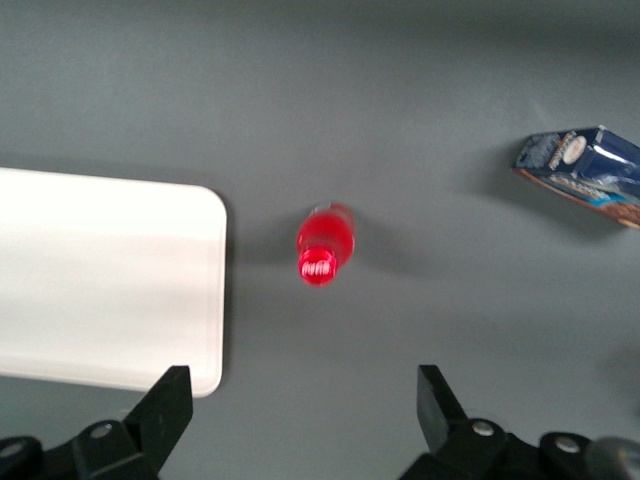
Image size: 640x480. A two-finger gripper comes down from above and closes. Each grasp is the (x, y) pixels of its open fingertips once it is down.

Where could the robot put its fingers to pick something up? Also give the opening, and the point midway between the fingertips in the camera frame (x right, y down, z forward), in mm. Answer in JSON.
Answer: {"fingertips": [[289, 240], [352, 254]], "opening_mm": 50, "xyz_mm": [-3, 5, 298]}

